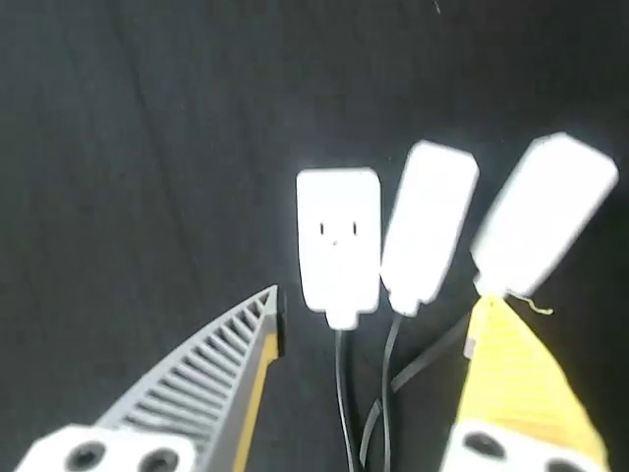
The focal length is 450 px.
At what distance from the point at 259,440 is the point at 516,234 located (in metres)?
0.13

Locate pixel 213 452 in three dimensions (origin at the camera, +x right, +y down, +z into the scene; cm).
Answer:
(-1.5, 3.8, 7.6)

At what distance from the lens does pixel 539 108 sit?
0.549ft

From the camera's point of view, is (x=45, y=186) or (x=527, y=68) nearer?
(x=527, y=68)

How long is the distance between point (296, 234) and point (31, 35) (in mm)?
148

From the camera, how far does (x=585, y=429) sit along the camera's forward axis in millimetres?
81

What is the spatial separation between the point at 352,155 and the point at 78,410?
0.552 ft

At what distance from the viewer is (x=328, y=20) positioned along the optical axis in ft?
0.58

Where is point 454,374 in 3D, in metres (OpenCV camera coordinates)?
(0.059, 0.056, 0.177)

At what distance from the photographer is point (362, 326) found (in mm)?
182

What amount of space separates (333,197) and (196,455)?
10.3 cm

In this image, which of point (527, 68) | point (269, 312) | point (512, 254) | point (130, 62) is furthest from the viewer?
point (130, 62)

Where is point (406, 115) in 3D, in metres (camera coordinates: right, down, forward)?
(0.040, -0.045, 0.175)

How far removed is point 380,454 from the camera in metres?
0.18

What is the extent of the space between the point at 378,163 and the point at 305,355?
84 mm

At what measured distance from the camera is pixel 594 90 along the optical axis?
0.16m

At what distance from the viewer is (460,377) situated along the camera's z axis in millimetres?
177

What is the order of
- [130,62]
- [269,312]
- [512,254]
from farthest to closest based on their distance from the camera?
[130,62] > [512,254] > [269,312]

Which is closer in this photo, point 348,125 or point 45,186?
point 348,125

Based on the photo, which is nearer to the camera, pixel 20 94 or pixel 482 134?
pixel 482 134

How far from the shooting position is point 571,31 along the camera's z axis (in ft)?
0.54

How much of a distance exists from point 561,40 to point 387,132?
0.07 meters

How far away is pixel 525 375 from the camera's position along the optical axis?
96mm
